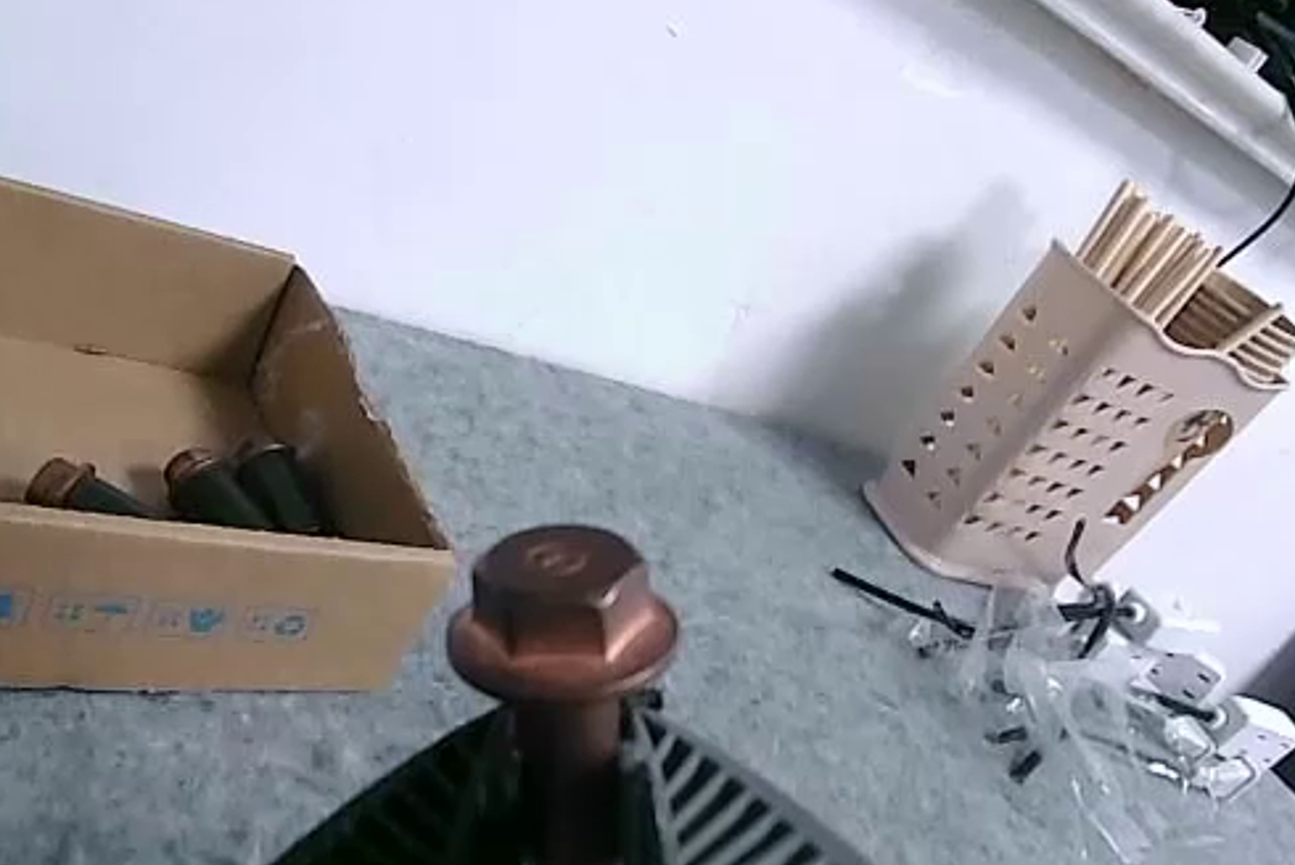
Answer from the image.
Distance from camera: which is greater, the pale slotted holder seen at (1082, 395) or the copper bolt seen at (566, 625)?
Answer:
the pale slotted holder
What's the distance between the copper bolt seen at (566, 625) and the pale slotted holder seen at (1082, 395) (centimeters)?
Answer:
50.4 centimeters
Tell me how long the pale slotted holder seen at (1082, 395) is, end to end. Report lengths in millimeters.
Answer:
220 millimeters
